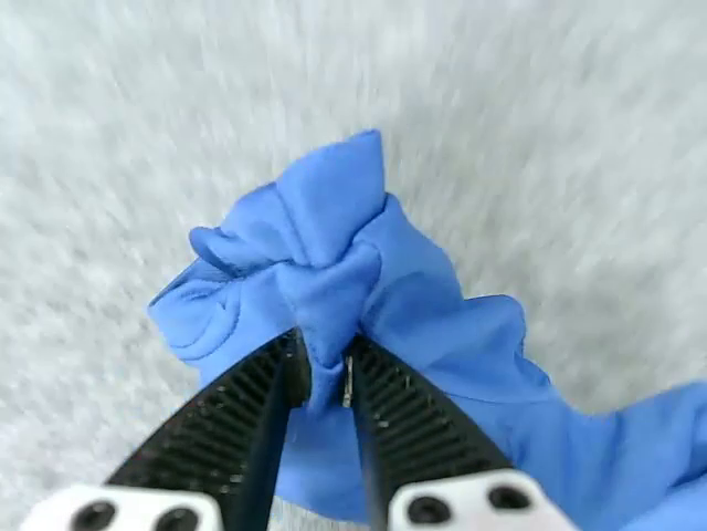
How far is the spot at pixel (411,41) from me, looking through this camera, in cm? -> About 28.2 centimeters
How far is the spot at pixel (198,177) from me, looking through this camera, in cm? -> About 26.5 centimeters
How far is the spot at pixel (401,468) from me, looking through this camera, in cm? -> About 8.6 centimeters
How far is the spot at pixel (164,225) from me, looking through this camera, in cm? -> About 26.1 centimeters
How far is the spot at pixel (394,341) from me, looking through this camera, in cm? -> About 14.7 centimeters
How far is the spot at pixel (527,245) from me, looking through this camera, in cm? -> About 28.3 centimeters
